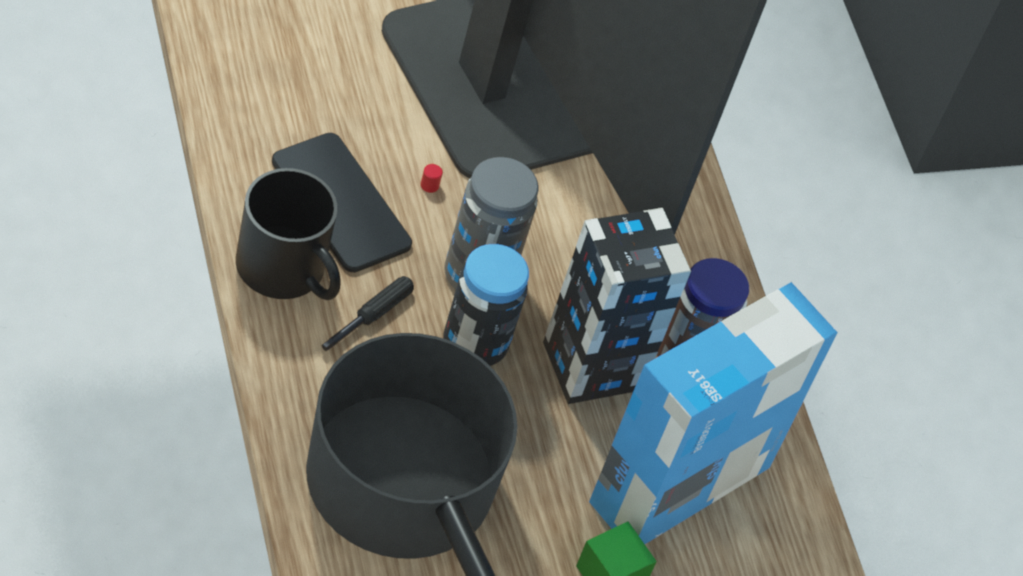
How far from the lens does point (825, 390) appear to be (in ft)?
11.281

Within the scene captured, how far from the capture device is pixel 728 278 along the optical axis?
88.29 inches

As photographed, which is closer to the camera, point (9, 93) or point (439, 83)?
point (439, 83)

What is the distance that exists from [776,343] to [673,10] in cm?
29.1

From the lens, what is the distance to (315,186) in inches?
89.28

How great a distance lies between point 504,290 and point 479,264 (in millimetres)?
33

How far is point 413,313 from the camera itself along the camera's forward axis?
7.552 feet

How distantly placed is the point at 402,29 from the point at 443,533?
0.588 meters

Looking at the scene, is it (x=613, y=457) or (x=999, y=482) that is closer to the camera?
(x=613, y=457)

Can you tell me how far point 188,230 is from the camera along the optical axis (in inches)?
133.70

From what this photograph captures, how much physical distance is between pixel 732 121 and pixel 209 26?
1.382 m

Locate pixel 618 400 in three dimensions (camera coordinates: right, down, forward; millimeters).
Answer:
(96, 101, 2287)

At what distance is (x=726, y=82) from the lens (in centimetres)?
206.9

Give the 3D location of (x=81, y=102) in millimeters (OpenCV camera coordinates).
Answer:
(-591, -255, 3490)

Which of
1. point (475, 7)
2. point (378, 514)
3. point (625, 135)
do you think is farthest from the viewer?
point (475, 7)

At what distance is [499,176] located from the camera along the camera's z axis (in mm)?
2235

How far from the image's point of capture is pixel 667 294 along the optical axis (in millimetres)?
2171
